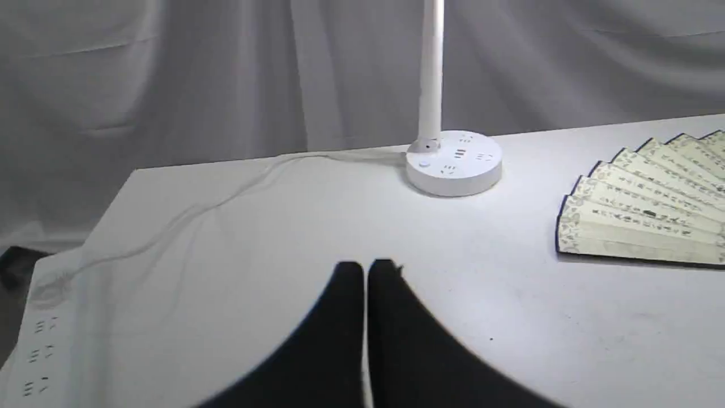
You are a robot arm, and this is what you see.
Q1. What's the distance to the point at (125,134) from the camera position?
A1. Around 175.2 cm

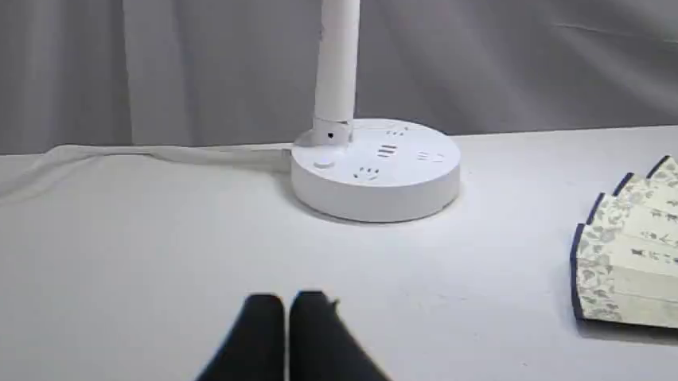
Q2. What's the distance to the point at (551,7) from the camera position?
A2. Around 148.0 cm

